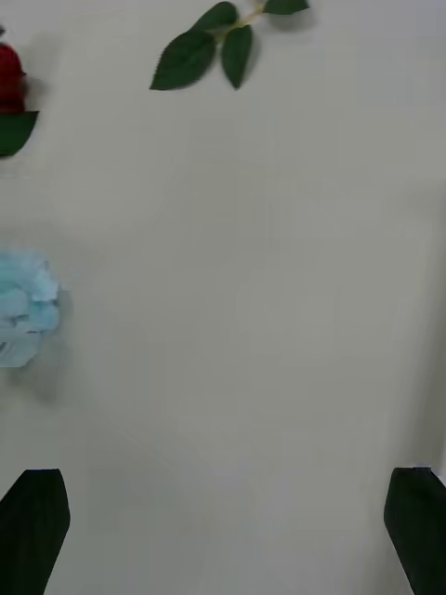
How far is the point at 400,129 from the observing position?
0.269 m

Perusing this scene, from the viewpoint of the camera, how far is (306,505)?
25.7cm

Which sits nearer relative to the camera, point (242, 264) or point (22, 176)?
point (242, 264)

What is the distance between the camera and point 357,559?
0.240 metres

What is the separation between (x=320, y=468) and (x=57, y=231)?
1.101ft

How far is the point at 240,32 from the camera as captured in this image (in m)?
0.327

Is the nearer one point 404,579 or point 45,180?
point 404,579

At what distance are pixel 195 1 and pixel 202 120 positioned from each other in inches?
5.29

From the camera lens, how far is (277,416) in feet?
0.897

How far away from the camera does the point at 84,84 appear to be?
0.405 m

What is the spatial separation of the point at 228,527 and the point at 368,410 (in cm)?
13.8

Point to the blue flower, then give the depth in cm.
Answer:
(23,307), 33.2 cm

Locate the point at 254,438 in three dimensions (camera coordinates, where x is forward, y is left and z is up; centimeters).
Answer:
(27.7, -2.7, -10.6)

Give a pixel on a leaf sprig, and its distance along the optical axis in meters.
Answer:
[217, 42], 0.337 meters

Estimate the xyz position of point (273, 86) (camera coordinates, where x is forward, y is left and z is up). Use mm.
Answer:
(315, -48, 184)

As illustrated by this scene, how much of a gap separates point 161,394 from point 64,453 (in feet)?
0.391

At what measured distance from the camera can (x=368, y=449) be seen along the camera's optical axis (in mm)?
247

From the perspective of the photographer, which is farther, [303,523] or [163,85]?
[163,85]

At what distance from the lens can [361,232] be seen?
26.9 centimetres
